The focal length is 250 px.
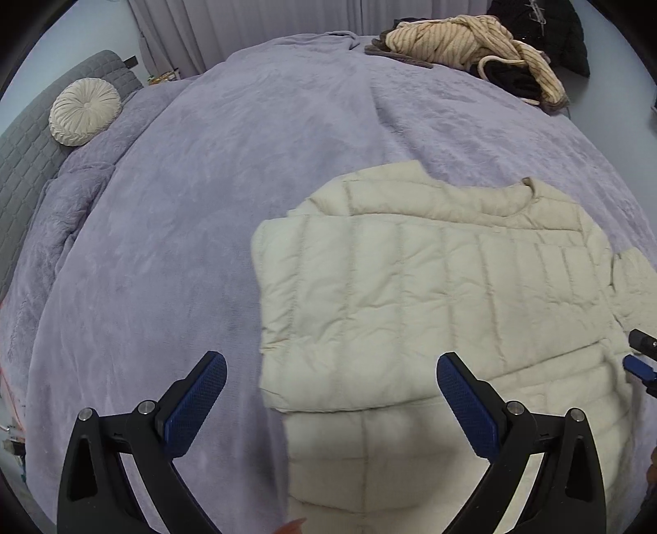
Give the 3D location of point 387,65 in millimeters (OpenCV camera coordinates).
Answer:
(168, -622, 522)

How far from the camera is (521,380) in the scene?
14.5 centimetres

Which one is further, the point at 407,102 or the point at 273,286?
the point at 407,102

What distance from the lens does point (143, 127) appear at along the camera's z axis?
60.0cm

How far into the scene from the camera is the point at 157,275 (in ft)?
0.821

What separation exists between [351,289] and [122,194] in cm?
45.9

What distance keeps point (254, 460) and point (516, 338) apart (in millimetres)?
239

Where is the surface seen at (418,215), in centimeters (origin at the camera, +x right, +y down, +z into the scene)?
(9.0, -6.6, 23.8)

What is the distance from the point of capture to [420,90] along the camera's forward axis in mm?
439

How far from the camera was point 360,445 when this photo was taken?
14.4 centimetres

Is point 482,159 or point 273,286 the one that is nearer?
point 273,286

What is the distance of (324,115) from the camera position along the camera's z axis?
0.352m

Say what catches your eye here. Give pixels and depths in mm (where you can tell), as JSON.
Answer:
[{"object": "round cream cushion", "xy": [83, 111]}, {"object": "lilac plush blanket", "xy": [205, 205], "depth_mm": 288}, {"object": "grey quilted headboard", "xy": [24, 164]}, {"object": "cream puffer jacket", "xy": [431, 287], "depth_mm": 192}]

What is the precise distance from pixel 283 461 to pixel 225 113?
1.851 ft

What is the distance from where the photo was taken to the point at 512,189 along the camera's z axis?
0.255m

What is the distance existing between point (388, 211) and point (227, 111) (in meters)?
0.418

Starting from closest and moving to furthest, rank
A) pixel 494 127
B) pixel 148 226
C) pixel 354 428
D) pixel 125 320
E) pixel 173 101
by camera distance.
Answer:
pixel 354 428
pixel 125 320
pixel 148 226
pixel 494 127
pixel 173 101

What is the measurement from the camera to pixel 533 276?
19.1 centimetres
